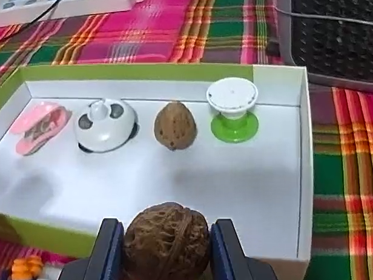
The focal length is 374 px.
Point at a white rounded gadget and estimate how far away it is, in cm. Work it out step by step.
Location: (104, 123)
Edges: (75, 126), (137, 126)
Size in pixels = 137 - 75 = 62 px
True size ≈ 4.4 cm
Distance from the camera = focal length · true size / size in pixels = 374 · 4.4 / 62 = 26.5 cm
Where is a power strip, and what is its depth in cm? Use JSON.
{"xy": [67, 1], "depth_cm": 45.1}
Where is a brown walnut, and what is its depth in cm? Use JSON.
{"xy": [165, 253], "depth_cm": 10.5}
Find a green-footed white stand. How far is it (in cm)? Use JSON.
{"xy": [232, 110], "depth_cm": 22.6}
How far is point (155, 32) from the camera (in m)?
0.386
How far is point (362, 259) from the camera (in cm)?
16.9
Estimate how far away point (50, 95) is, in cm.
31.9
